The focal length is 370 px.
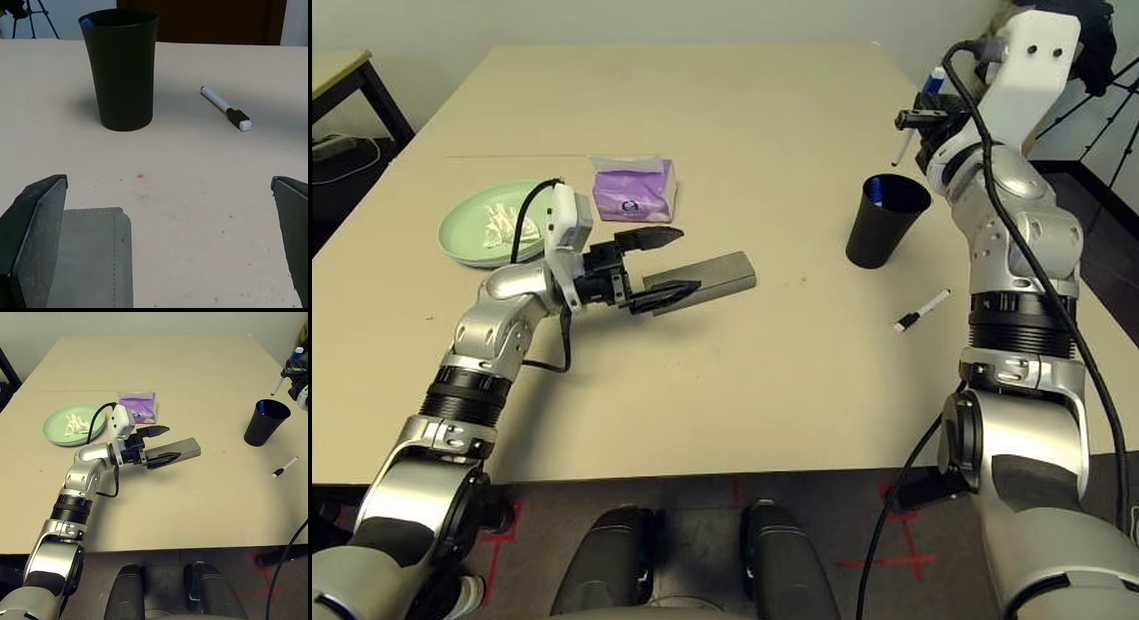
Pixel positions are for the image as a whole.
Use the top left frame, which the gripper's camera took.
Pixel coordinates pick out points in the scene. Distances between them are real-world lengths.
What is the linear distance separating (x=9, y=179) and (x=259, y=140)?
24.6cm

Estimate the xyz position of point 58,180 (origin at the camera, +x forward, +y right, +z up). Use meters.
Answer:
(0.111, -0.029, -0.008)

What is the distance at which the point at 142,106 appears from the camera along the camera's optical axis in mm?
387

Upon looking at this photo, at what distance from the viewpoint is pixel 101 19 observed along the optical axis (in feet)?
1.27

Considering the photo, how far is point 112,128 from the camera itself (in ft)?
1.30

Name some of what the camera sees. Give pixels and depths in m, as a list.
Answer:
- small marker (226, 108): 0.417 m

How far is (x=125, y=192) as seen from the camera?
1.011 feet

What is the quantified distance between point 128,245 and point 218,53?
45.2 cm

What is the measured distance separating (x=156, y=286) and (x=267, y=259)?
0.08 m

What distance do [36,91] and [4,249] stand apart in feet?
1.50

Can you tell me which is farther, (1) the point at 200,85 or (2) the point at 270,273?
(1) the point at 200,85

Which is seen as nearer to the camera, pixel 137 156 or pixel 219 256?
pixel 219 256

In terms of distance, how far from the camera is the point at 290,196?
0.354 feet

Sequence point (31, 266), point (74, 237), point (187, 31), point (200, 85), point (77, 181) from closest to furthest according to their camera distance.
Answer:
point (31, 266), point (74, 237), point (77, 181), point (200, 85), point (187, 31)

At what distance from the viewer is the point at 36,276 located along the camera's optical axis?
0.09 metres

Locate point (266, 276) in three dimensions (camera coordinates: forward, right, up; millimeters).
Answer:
(232, 72, -77)

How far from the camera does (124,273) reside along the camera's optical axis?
0.700ft

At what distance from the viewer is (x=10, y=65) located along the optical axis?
60.4 centimetres
